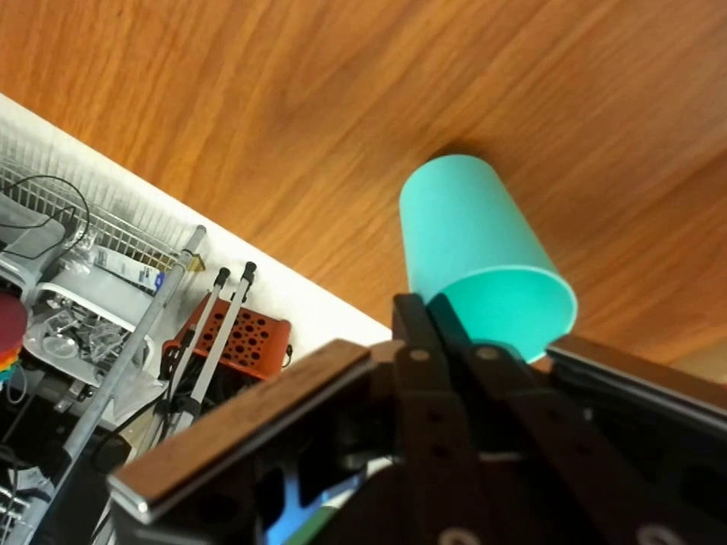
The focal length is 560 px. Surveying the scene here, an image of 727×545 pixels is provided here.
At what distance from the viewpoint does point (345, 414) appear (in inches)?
4.54

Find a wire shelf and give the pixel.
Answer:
(98, 224)

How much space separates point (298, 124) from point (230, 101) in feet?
0.093

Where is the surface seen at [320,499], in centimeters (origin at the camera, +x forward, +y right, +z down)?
(11.4, -0.9, 4.7)

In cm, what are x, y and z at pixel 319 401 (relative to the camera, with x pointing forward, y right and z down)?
(10.7, -0.9, 2.5)

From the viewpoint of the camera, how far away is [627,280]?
242 millimetres

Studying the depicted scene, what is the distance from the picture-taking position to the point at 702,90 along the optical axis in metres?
0.182

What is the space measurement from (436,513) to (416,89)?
159 millimetres

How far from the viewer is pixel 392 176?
0.227 meters

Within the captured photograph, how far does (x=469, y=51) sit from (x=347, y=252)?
10.6 cm

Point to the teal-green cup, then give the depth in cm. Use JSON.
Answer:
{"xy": [474, 216], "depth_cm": 17.2}

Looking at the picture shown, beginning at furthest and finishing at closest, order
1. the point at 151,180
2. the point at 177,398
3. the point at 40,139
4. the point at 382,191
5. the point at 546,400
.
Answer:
the point at 40,139, the point at 177,398, the point at 151,180, the point at 382,191, the point at 546,400

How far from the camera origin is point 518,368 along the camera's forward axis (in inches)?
4.94

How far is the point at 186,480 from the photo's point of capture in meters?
0.082

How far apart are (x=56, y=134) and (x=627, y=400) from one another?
1.325m

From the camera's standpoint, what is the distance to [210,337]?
1.299 metres

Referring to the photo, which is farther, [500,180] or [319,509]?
[500,180]

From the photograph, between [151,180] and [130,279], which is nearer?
[151,180]

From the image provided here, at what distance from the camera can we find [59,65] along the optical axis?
0.220 metres
